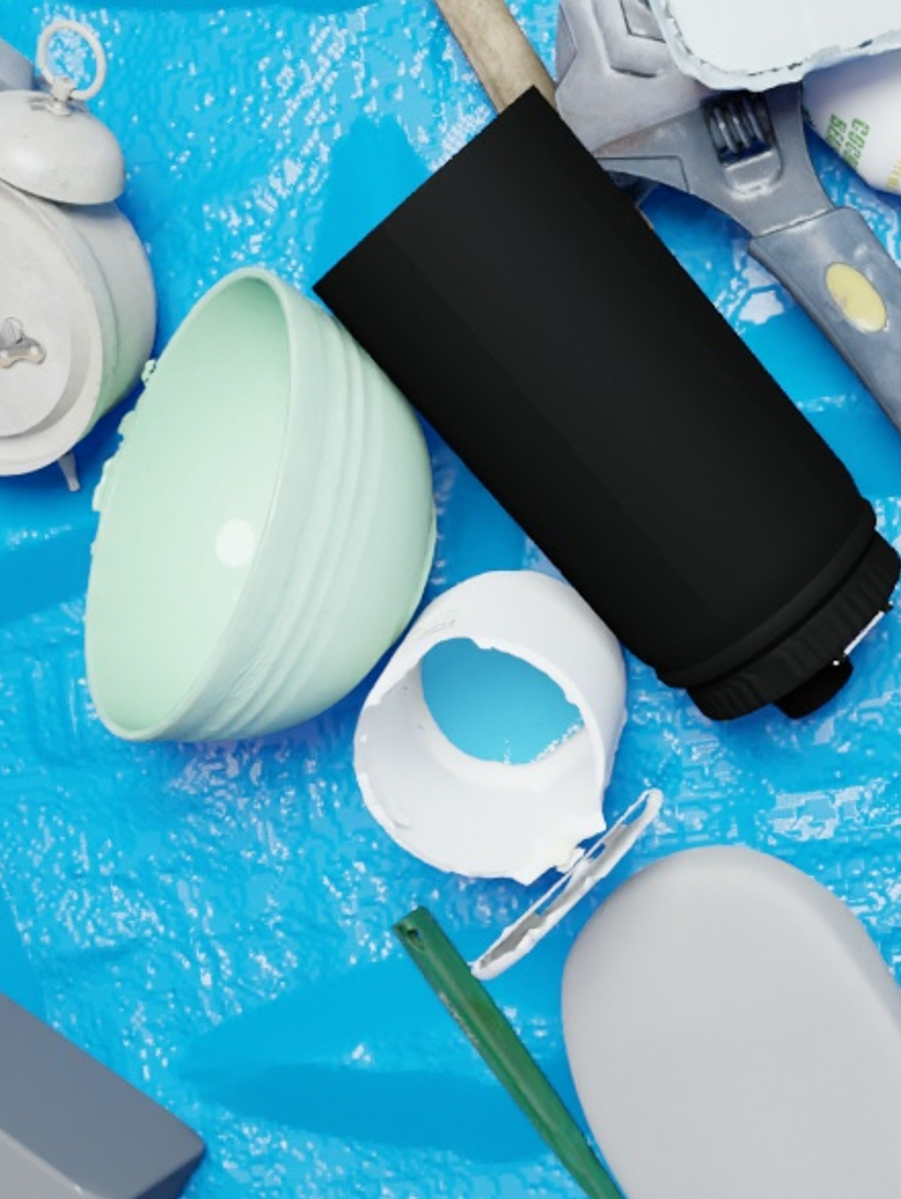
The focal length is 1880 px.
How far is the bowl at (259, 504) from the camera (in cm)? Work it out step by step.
Edge pixels: (259, 268), (259, 737)
Real size ≈ 14.9 cm
Size in pixels = 737 - 268 = 469 px
Depth = focal length * real size / size in pixels = 1880 * 14.9 / 469 = 59.7 cm
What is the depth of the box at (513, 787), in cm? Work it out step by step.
Edge pixels: (421, 613), (595, 885)
Real size ≈ 9.6 cm
Size in pixels = sqrt((595 - 421)^2 + (885 - 613)^2) = 323 px
Depth = focal length * real size / size in pixels = 1880 * 9.6 / 323 = 55.9 cm
